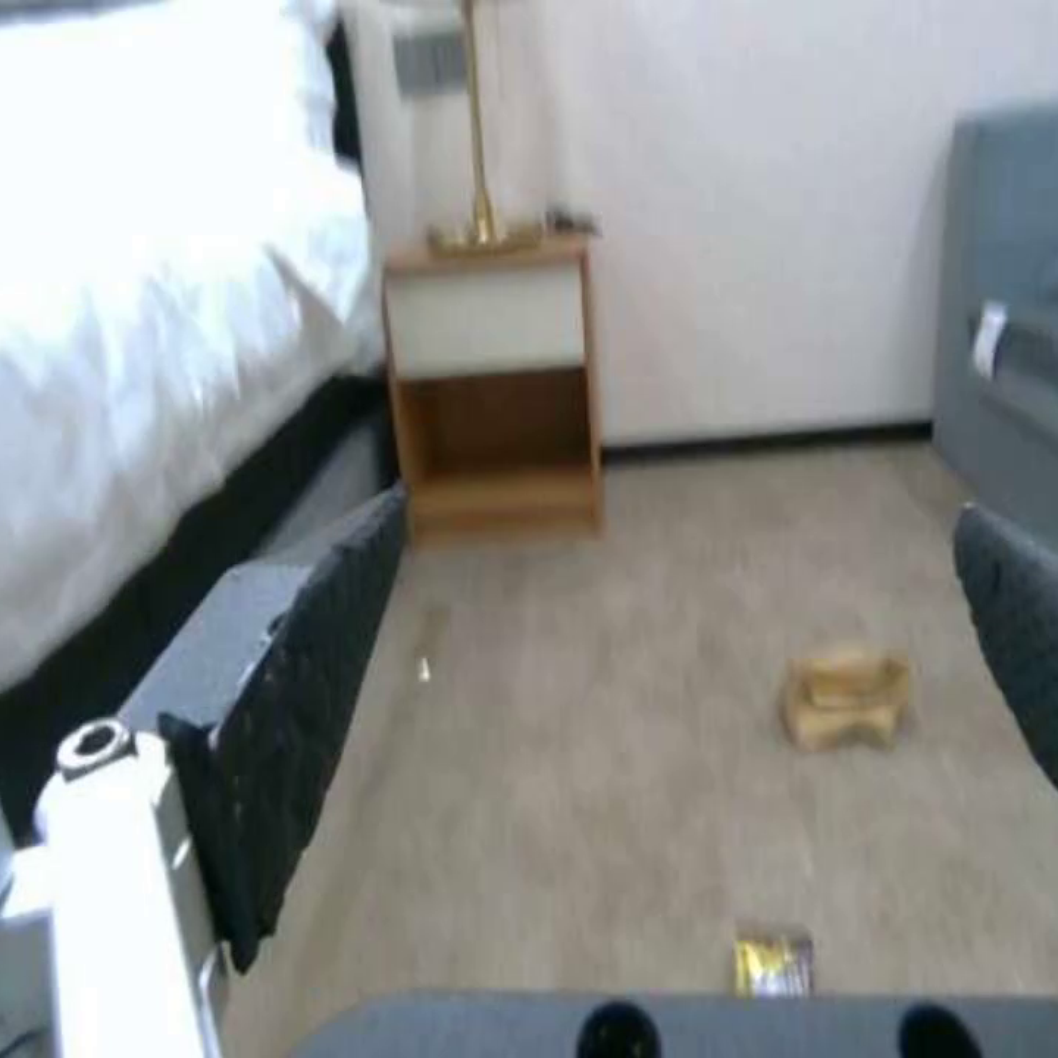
Which one's nearer, the gold-brown wrapper at (x=775, y=958) or the tan paper bag at (x=845, y=700)?
Closer: the gold-brown wrapper
The tan paper bag at (x=845, y=700): how long? (in centimeters)
Best guess, 17.4cm.
